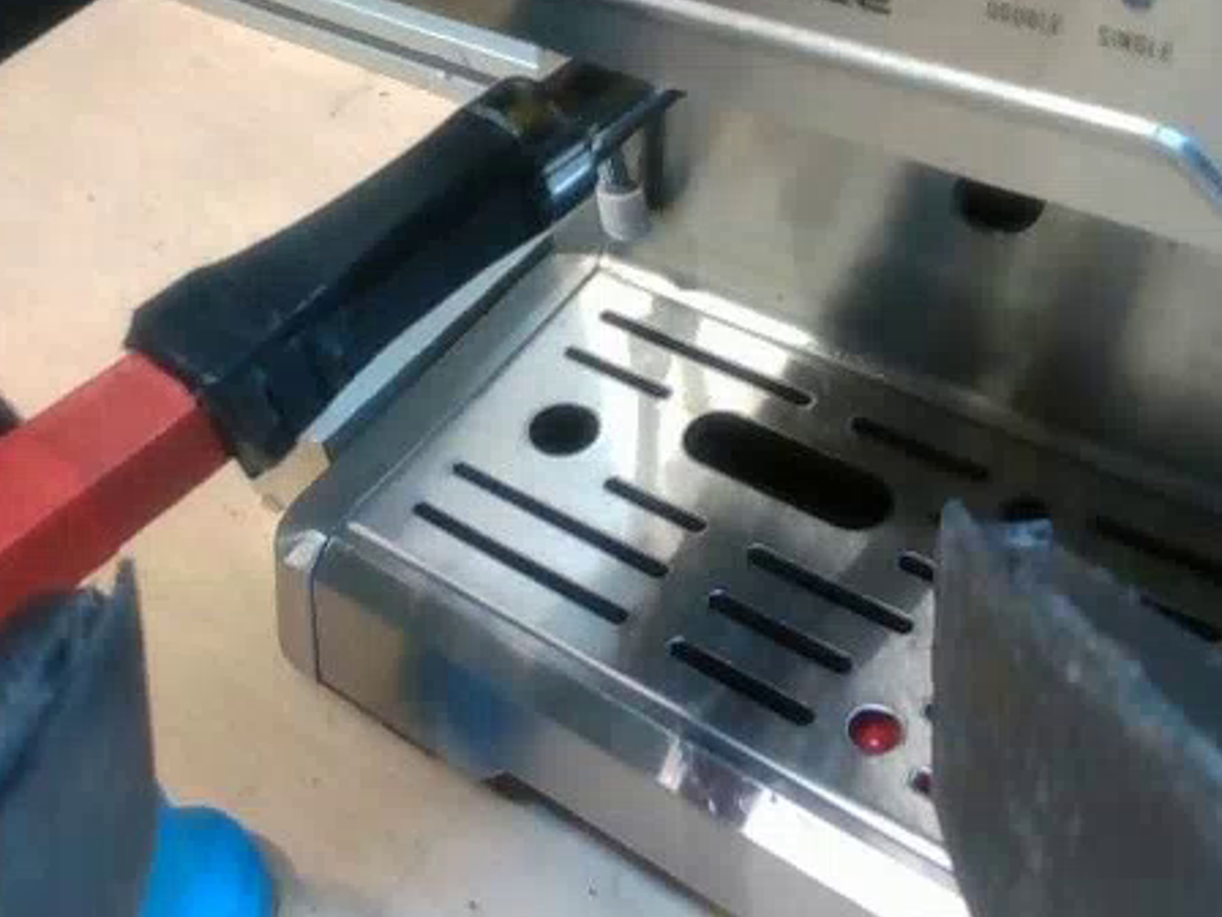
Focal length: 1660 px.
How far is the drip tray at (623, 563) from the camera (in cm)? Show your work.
Physical size ~ 12.9 cm
Edge pixels: (702, 890), (912, 398)
Size in the image = sqrt((912 - 702)**2 + (890 - 398)**2) = 535 px
Depth = focal length * physical size / size in the image = 1660 * 12.9 / 535 = 40.0 cm
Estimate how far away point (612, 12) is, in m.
0.23
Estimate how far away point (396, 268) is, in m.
0.29
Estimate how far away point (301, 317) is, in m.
0.27
